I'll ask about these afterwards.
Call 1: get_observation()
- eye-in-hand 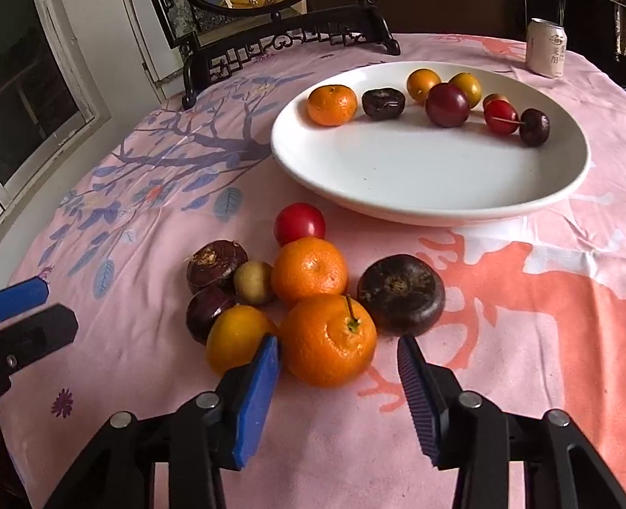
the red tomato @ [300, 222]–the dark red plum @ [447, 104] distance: 16.2 centimetres
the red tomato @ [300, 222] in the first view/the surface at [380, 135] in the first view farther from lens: the surface at [380, 135] in the first view
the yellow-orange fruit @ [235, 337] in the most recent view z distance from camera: 12.6 centimetres
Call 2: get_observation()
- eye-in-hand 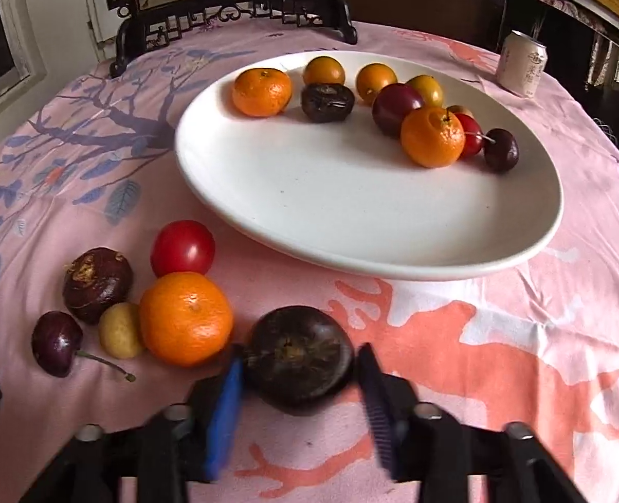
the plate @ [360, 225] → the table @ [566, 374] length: 13.6 centimetres
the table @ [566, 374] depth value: 11.0 centimetres
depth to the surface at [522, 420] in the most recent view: 10.1 centimetres
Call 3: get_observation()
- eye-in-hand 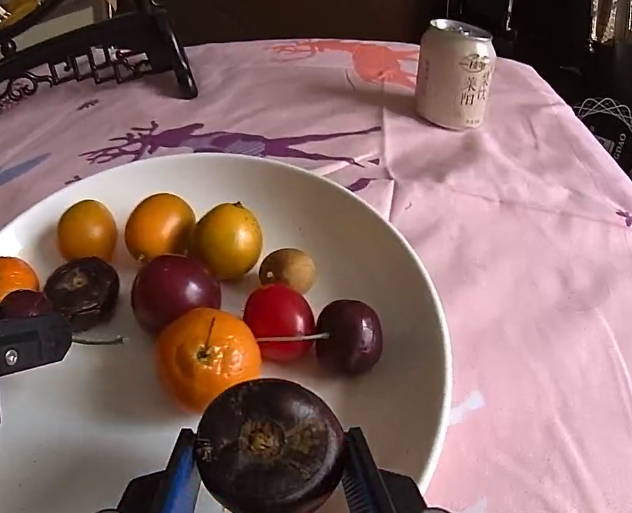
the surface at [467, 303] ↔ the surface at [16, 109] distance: 56.2 centimetres
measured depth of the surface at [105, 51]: 40.1 centimetres
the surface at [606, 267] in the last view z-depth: 22.7 centimetres
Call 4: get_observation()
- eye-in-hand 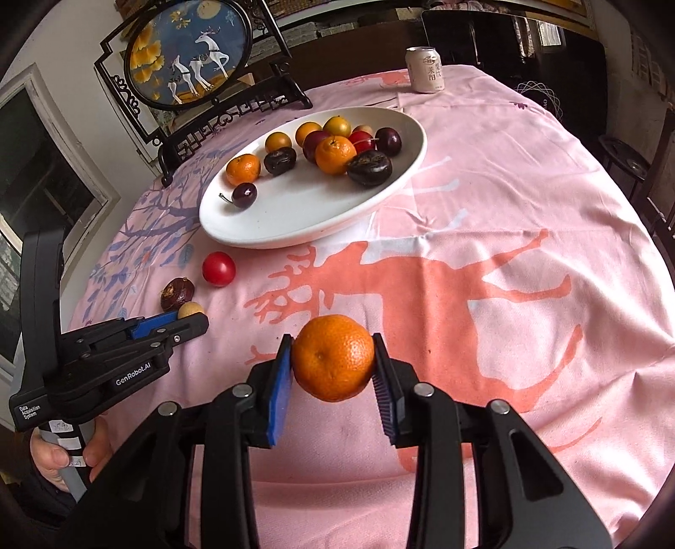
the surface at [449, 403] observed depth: 6.6 centimetres
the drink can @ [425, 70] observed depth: 32.5 centimetres
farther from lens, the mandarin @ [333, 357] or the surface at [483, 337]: the surface at [483, 337]
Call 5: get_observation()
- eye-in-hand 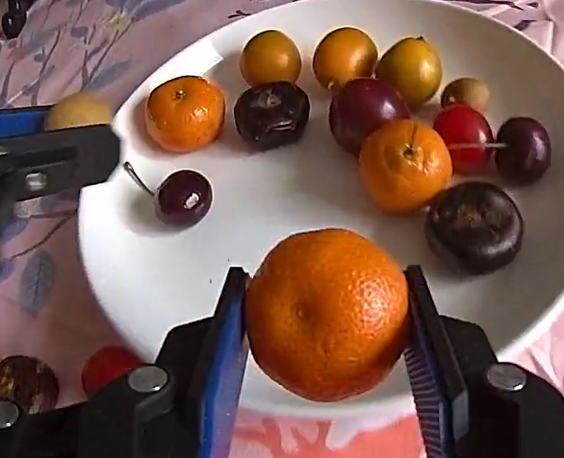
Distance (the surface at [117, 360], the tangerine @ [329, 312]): 13.4 centimetres
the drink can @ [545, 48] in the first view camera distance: 27.4 centimetres
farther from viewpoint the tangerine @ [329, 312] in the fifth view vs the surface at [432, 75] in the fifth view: the surface at [432, 75] in the fifth view
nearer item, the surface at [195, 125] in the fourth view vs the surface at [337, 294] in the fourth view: the surface at [337, 294] in the fourth view
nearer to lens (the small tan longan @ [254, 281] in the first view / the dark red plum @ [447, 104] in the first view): the small tan longan
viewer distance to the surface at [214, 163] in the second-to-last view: 42.6 centimetres
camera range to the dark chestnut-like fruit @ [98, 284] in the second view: 12.3 centimetres
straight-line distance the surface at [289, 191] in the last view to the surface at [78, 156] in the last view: 13.4 centimetres
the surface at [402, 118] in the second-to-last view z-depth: 24.9 centimetres
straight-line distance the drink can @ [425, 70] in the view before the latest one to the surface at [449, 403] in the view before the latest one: 48.8 centimetres
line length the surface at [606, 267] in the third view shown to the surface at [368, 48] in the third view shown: 40.6 centimetres
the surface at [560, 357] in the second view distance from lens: 11.6 centimetres
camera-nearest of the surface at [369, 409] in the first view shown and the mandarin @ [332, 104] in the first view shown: the surface at [369, 409] in the first view shown
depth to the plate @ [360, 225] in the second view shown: 16.1 centimetres
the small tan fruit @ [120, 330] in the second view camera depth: 10.9 centimetres
